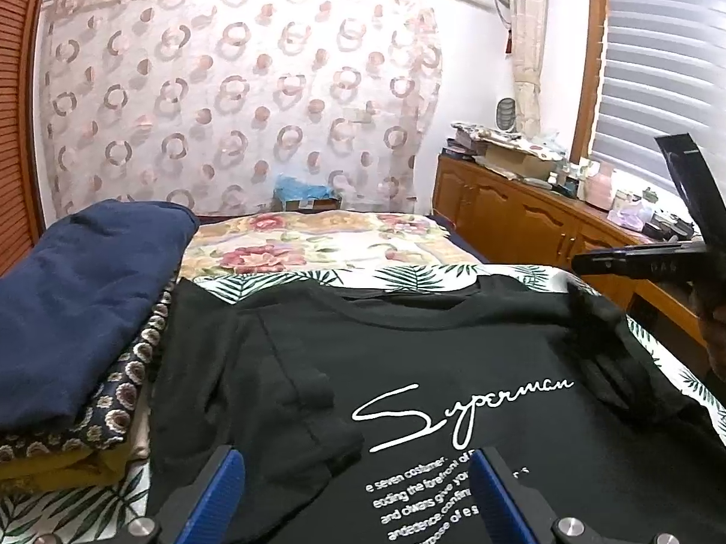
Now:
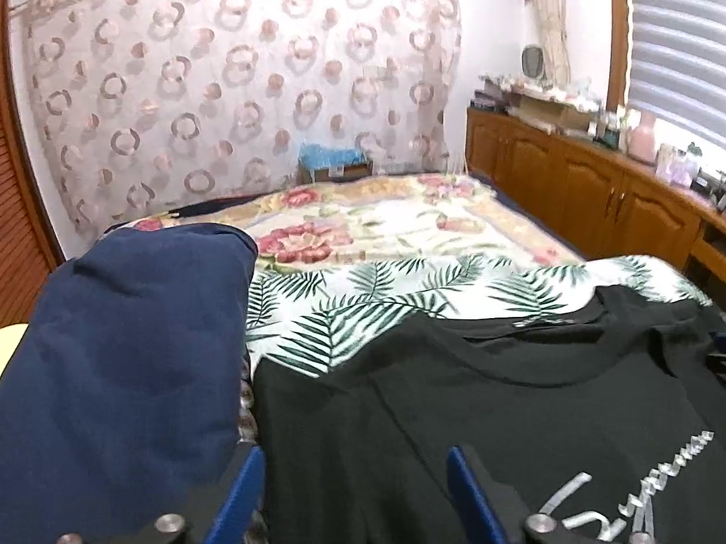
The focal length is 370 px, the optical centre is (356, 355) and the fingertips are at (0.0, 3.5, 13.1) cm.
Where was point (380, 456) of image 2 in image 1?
[248, 354]
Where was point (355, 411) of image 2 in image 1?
[239, 327]
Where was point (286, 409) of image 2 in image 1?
[188, 305]
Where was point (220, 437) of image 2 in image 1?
[142, 301]
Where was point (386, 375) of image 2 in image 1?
[270, 310]
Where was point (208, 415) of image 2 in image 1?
[138, 290]
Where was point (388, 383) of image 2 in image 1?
[270, 315]
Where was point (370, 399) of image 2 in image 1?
[253, 322]
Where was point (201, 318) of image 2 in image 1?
[148, 248]
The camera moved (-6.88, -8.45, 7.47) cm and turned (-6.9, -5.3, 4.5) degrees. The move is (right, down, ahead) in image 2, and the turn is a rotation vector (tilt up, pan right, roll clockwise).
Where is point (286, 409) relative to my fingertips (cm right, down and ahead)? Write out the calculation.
Same point in image 1: (188, 305)
Lens distortion: small
Corrected for the turn = (188, 305) rotated by (6.9, 5.3, -4.5) degrees = (220, 273)
Shift in y = 273 - 409 = -136 px
Pixels from centre = 273 - 355 = -82 px
Depth = (focal length * move down - pixels from centre * move ahead) / shift = (370 * (-8.45) - (-82) * 7.47) / (-136) = (-3126.5 - (-612.54)) / (-136) = -2513.96 / (-136) = 18.5 cm
Right of the camera = (x - centre x) * depth / focal length = (286 - 356) * 18.5 / 370 = -3.5 cm
Down from the camera = (y - centre y) * depth / focal length = (409 - 355) * 18.5 / 370 = 2.7 cm
From the fingertips = (right, down, depth) - fingertips = (-3.5, 2.7, 18.5) - (0.0, 3.5, 13.1) = (-3.5, -0.8, 5.4) cm
Would closing now pinch that exact spot? no
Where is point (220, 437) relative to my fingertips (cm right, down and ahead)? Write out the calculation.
Same point in image 1: (142, 301)
Lens distortion: too large to triangulate
Depth by eye: about 14.2 cm
Right of the camera: about -5.6 cm
Down from the camera: about 3.4 cm
From the fingertips = (right, down, depth) - fingertips = (-5.6, 3.4, 14.2) - (0.0, 3.5, 13.1) = (-5.6, -0.1, 1.1) cm
Would closing now pinch that exact spot? no
